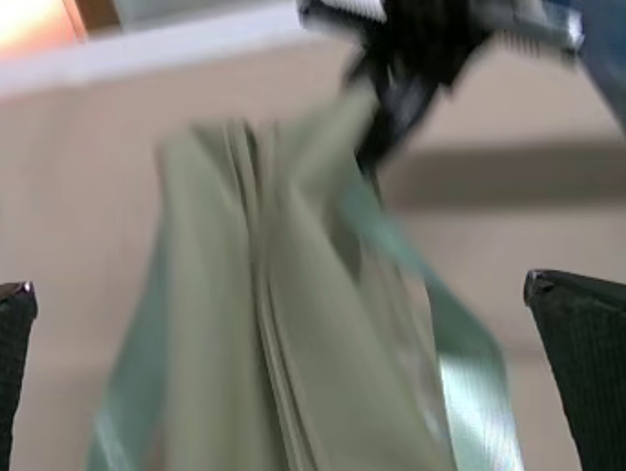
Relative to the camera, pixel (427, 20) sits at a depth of 28.2 centimeters.
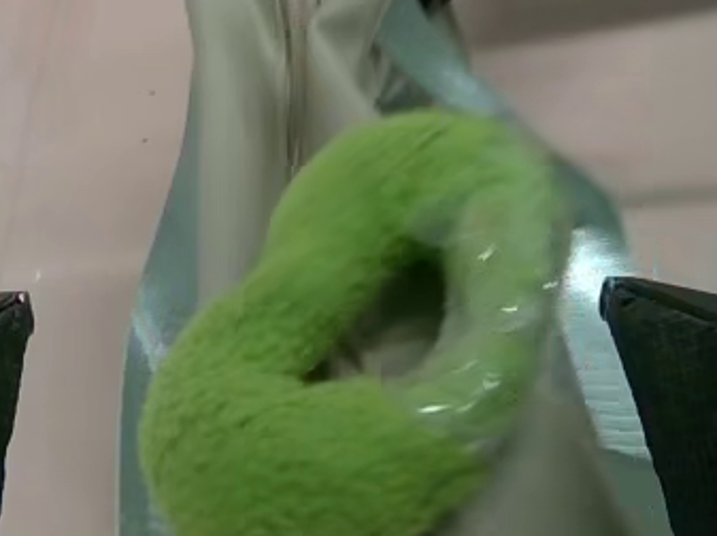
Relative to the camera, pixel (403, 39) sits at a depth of 21.8 centimeters.
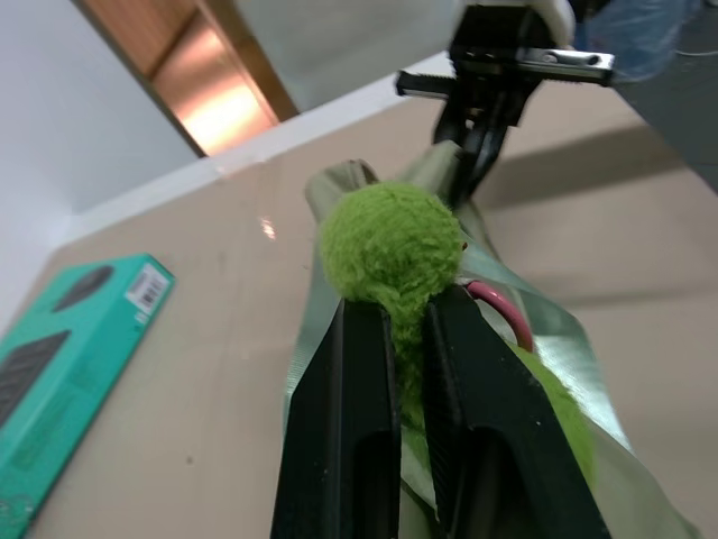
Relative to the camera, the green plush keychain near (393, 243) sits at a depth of 8.2 centimeters.
